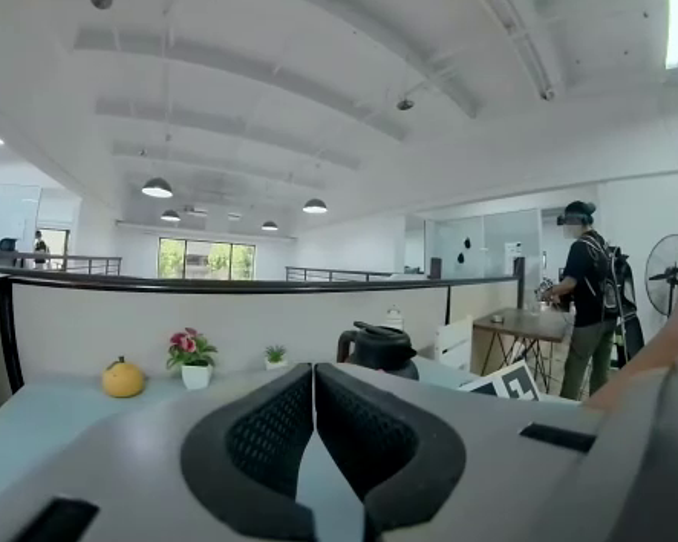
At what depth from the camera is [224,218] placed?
5.064 metres

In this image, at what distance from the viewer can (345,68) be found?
2415 mm

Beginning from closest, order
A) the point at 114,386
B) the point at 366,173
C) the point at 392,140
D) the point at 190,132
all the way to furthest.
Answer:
the point at 114,386 < the point at 190,132 < the point at 392,140 < the point at 366,173

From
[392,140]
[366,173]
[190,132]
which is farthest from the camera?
[366,173]

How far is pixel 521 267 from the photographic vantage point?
2.748 m

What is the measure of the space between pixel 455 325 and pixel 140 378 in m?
1.159

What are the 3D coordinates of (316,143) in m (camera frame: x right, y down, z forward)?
(-0.426, -2.632, 4.300)

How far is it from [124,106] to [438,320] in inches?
193.77

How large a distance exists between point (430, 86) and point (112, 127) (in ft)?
17.183

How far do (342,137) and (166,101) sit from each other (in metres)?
3.219

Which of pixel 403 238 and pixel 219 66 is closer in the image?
pixel 219 66

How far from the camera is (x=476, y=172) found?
10.641 feet

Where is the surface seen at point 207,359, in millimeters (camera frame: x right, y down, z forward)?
(-306, 217, 481)

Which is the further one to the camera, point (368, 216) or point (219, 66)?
point (368, 216)

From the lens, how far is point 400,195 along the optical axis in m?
4.363

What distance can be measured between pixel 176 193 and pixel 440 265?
238.41 inches

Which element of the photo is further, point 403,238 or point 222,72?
point 403,238

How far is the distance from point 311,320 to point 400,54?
2979 millimetres

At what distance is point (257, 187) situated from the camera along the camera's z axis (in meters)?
5.372

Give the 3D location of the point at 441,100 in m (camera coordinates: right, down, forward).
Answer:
(1.641, -2.537, 2.873)

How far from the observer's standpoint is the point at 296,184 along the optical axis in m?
5.239

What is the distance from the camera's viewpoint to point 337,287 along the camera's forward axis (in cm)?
82.7

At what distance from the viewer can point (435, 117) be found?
3.351 metres
